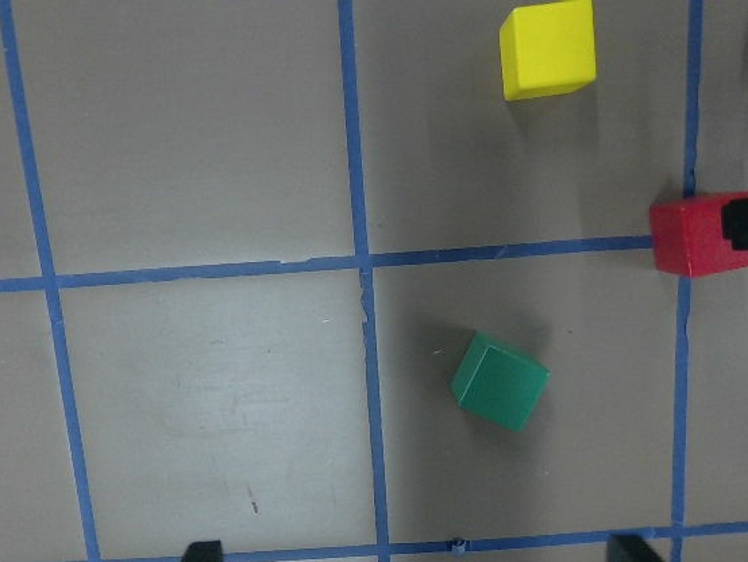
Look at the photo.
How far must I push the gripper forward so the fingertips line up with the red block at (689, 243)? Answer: ~26.7 centimetres
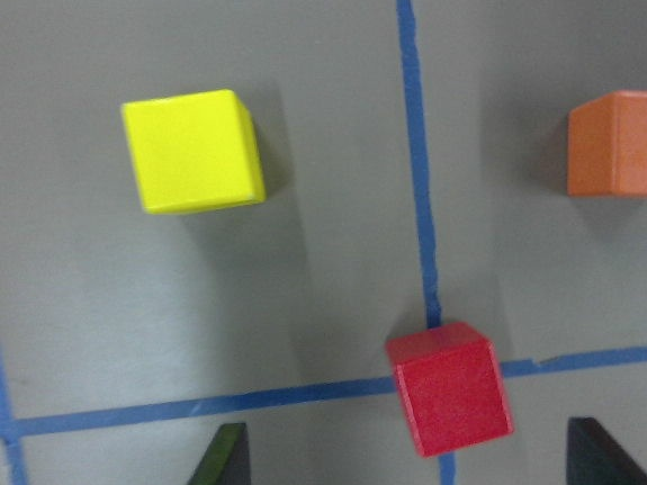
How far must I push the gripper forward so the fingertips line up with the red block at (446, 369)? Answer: ~8.5 centimetres
